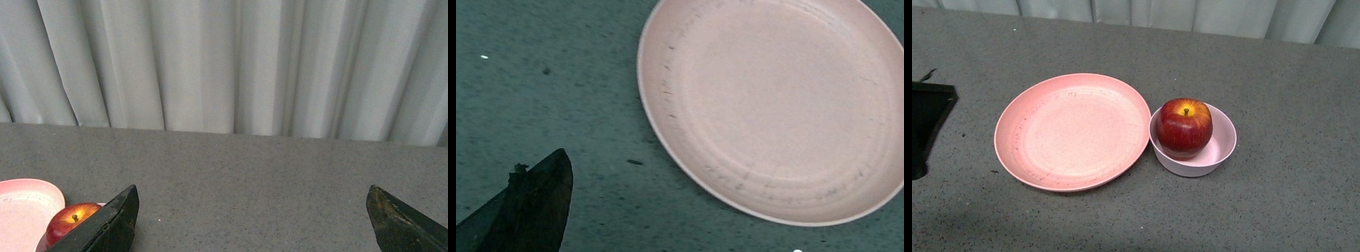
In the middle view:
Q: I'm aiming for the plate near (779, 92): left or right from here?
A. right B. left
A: A. right
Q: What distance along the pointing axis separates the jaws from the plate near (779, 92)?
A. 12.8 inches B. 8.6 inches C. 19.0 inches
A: B. 8.6 inches
